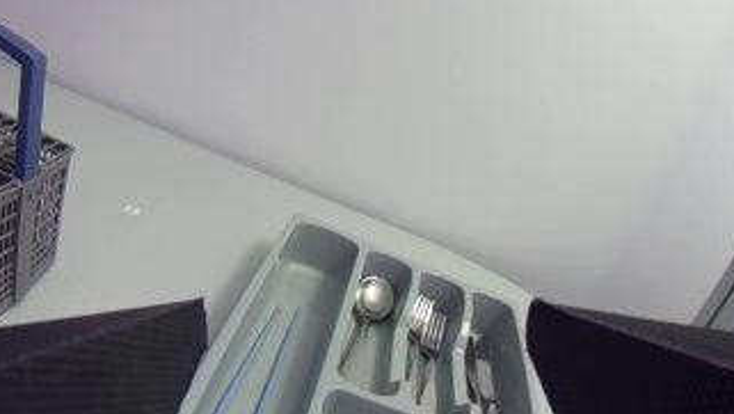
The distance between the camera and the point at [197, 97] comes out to 79.0 centimetres.
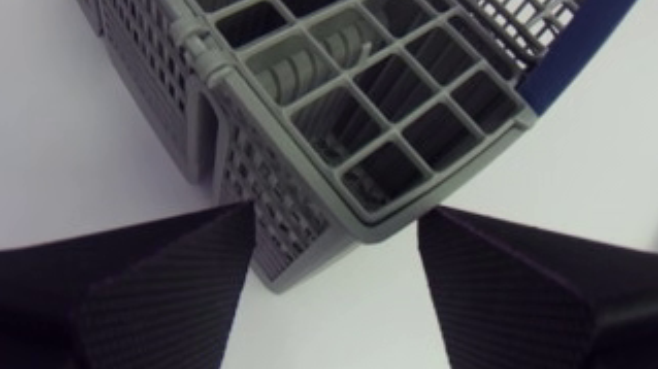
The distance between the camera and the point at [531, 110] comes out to 12.4 centimetres.
